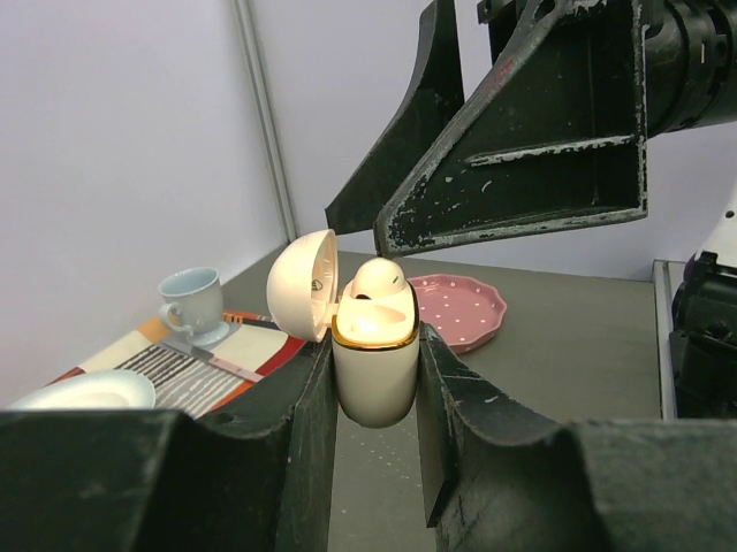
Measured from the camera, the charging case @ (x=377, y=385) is 108 millimetres away.
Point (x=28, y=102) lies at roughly 563 millimetres from the camera.
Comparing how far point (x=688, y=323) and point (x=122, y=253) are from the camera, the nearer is point (x=688, y=323).
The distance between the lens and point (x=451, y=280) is 717 millimetres.
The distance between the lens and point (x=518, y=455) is 43 millimetres.
